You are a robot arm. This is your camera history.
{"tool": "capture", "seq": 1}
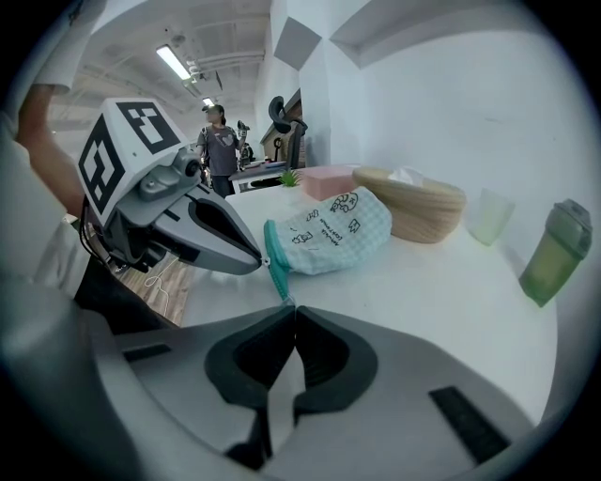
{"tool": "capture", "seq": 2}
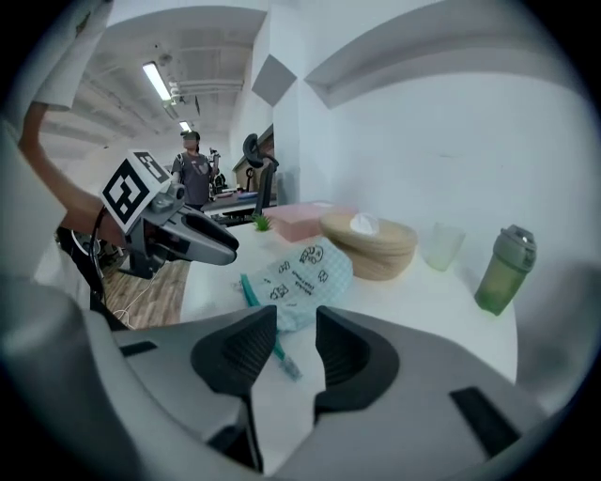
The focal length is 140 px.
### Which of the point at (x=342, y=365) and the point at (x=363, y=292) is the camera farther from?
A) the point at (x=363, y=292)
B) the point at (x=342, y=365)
A

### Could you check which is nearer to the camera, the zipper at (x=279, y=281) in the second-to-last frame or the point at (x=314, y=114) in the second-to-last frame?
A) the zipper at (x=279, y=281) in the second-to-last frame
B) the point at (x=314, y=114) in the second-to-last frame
A

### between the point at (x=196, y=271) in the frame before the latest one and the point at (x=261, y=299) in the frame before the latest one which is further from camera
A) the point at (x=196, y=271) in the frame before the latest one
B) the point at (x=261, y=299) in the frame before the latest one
A

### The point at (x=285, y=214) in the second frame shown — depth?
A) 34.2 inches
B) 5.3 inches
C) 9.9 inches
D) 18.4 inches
D

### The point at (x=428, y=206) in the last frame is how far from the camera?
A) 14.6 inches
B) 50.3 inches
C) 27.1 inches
A

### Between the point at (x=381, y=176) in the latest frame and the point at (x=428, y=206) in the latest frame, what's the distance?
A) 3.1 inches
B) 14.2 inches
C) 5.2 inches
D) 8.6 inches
D

